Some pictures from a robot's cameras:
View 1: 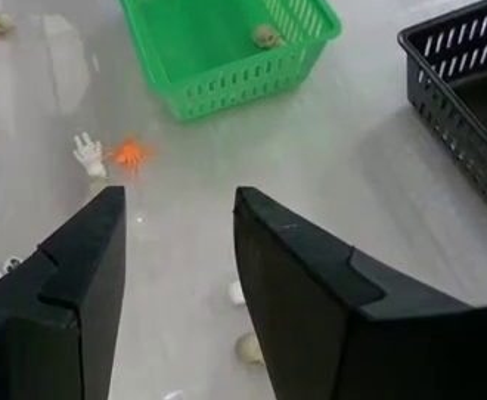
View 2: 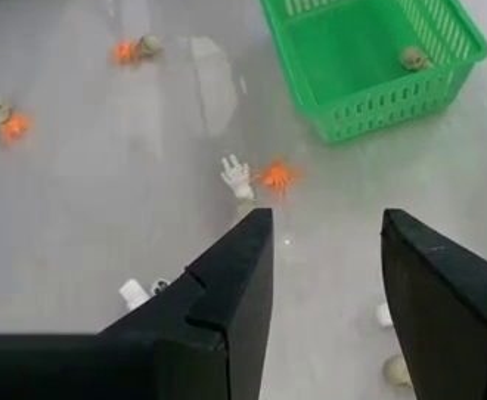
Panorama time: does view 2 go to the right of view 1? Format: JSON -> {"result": "no"}
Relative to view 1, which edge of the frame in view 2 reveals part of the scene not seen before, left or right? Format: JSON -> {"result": "left"}
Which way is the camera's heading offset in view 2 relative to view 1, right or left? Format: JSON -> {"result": "left"}
